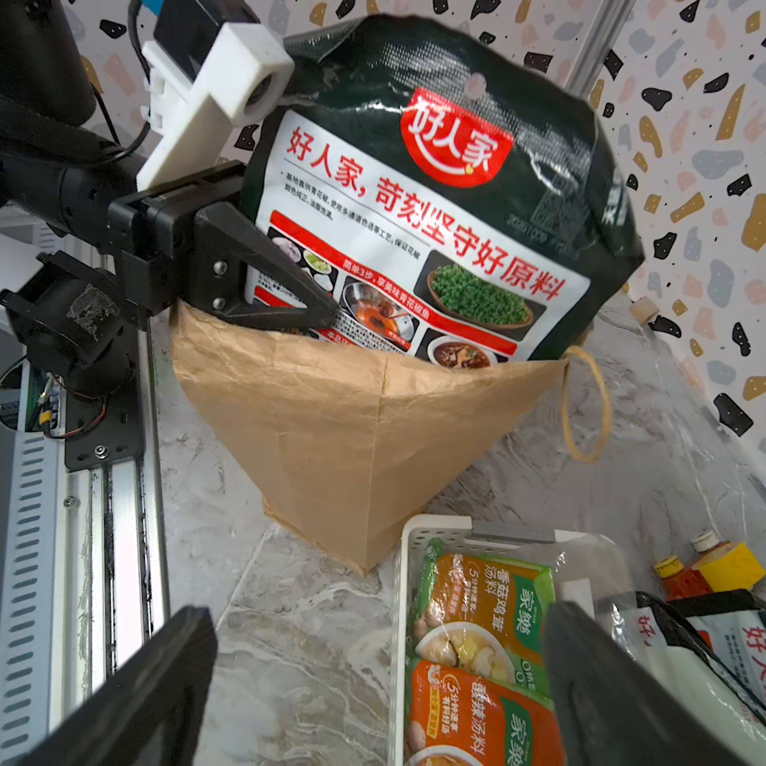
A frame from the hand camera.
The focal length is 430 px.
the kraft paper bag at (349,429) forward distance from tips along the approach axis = 131mm
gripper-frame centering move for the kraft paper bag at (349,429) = 19mm to the left and 36mm down
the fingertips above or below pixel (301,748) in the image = above
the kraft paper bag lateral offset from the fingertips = 19mm to the left
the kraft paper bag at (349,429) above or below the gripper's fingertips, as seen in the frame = above
